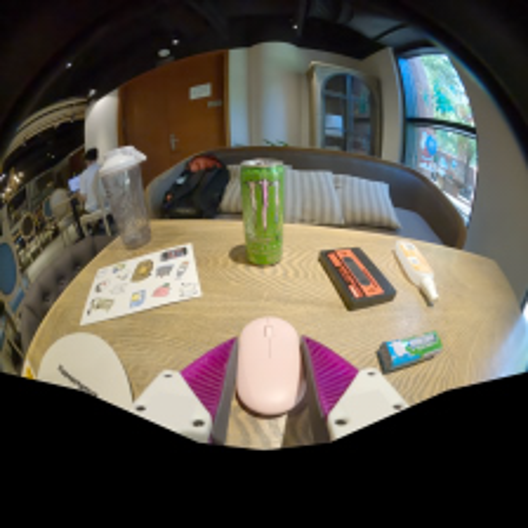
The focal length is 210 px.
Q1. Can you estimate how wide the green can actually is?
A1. 5.0 cm

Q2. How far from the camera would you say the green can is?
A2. 23.8 cm

